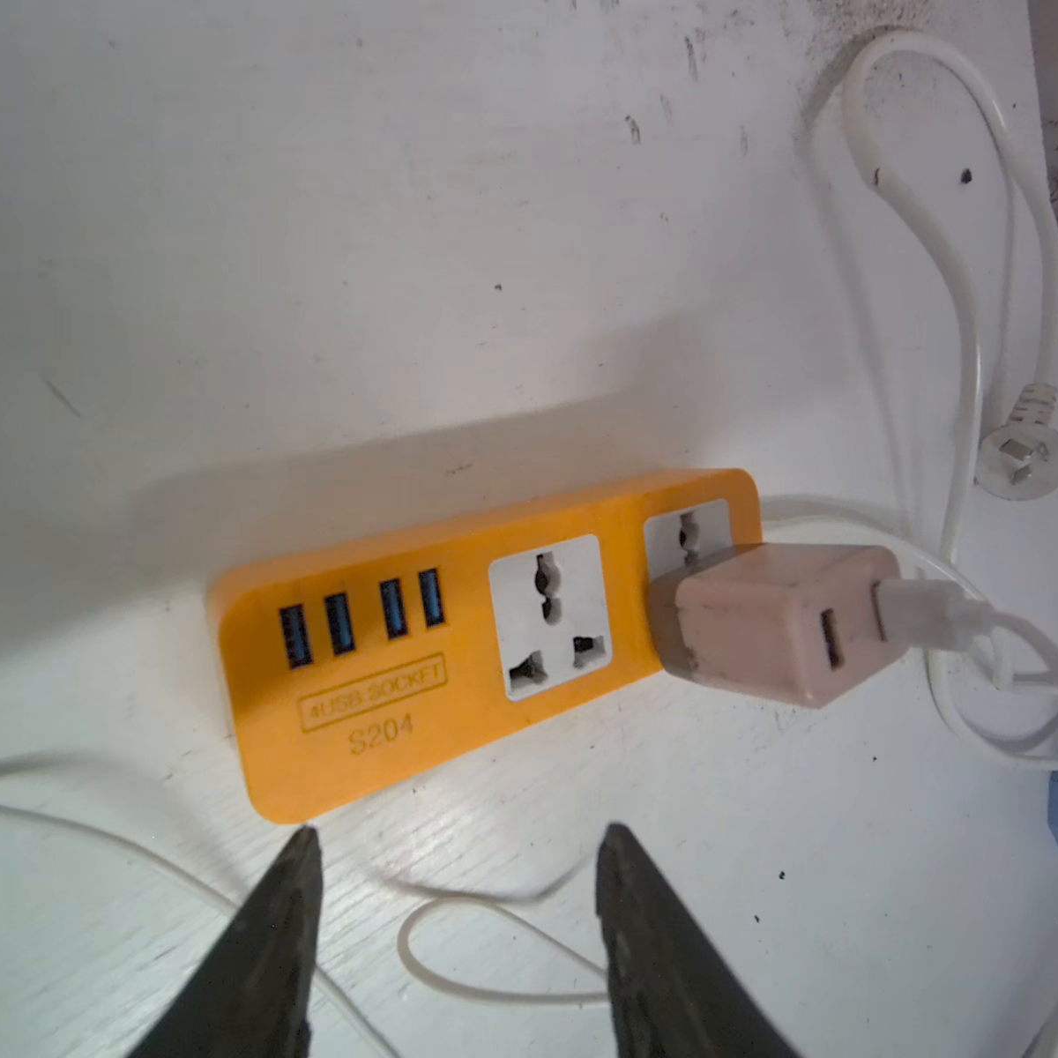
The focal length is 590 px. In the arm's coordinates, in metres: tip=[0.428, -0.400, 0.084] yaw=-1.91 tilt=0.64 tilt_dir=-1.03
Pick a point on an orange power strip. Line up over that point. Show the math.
Orange power strip: pixel (401, 644)
Spot straight below the gripper: (386, 764)
Gap right in the image ≈ 0.004 m
Gap up in the image ≈ 0.025 m
Image right, in the arm's axes = (cos(yaw), sin(yaw)) = (cos(-1.91), sin(-1.91)) = (-0.333, -0.943)
Image up, in the arm's axes = (-sin(yaw), cos(yaw)) = (0.943, -0.333)
Move = gap right × image right + gap up × image up = 0.004 × (-0.333, -0.943) + 0.025 × (0.943, -0.333) = (0.022, -0.012) m
Target = tip + move = (0.428, -0.400) + (0.022, -0.012) = (0.450, -0.412) m
Distance to move = √(0.022² + (-0.012)²) = 0.025 m
Lined up before the move (within 0.02 m)? 0.025 ≥ 0.02, so no
